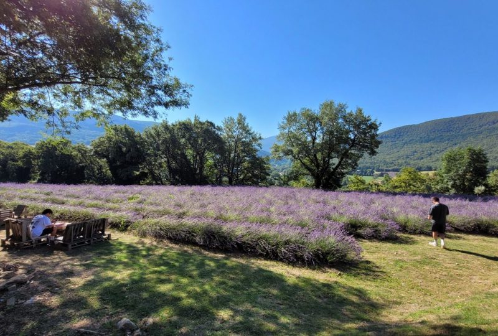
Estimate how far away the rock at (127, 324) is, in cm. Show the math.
Endpoints: (117, 322), (137, 327)
Real size: about 25.8 cm
Apparent size = sqrt((137 - 117)^2 + (327 - 322)^2) = 21 px
Focal length: about 230 px
Distance = focal length * real size / apparent size = 230 * 25.8 / 21 = 282.6 cm
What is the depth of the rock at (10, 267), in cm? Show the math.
Endpoints: (0, 267), (18, 267)
Real size: about 39.8 cm
Apparent size = 18 - 0 = 18 px
Distance = focal length * real size / apparent size = 230 * 39.8 / 18 = 508.6 cm
